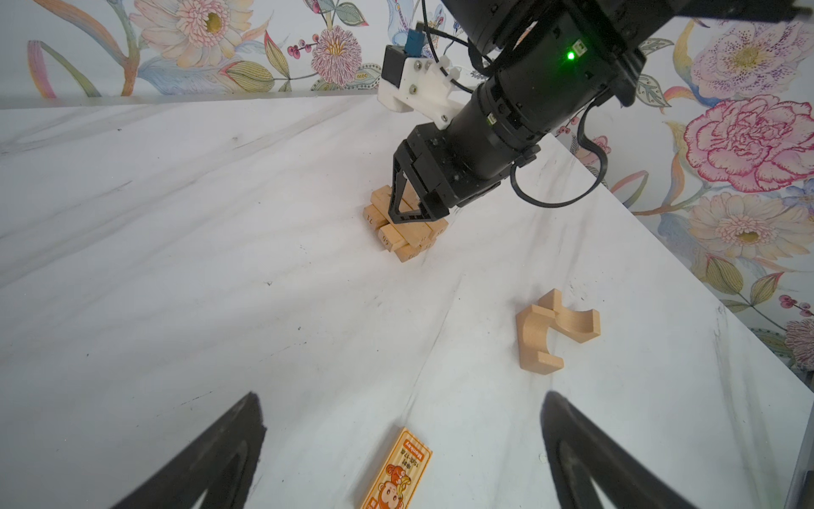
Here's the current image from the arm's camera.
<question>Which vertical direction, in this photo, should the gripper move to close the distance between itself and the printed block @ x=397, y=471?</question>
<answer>down</answer>
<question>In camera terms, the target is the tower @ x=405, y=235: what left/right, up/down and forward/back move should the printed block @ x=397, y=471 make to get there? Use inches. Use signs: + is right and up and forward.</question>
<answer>[0.3, 6.7, 3.8]</answer>
